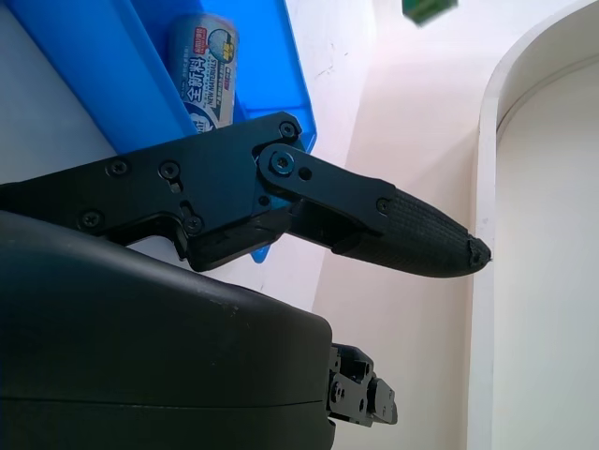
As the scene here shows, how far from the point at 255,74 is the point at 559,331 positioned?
620 millimetres

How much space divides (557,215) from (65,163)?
754 mm

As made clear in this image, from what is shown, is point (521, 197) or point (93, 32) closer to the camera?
point (93, 32)

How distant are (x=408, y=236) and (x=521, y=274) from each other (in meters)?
0.662

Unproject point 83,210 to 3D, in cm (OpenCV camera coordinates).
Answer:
(-4.6, -0.3, 7.5)

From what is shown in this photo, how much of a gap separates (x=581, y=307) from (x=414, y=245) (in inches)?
26.51

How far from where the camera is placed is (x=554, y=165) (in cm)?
70.3

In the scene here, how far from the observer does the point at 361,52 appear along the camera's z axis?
645 millimetres

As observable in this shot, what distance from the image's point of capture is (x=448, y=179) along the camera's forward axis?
729 mm

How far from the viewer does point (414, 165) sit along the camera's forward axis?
2.507ft

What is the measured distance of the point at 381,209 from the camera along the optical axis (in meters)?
0.093

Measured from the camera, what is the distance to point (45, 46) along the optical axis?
172 mm

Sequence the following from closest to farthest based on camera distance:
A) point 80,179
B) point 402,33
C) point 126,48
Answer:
point 80,179 → point 126,48 → point 402,33

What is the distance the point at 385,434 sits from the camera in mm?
585

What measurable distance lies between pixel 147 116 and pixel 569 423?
0.697m

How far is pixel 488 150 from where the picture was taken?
0.604m

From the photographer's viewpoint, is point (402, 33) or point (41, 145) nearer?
point (41, 145)

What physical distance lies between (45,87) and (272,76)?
16.4 cm

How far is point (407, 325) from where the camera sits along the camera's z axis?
0.640 metres

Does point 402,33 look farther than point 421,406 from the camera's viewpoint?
Yes

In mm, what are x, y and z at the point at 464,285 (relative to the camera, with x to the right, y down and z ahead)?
(272, 103, 634)

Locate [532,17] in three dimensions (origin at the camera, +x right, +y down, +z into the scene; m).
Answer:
(0.504, -0.467, 0.817)

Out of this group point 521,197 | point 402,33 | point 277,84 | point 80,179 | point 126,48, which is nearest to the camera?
point 80,179
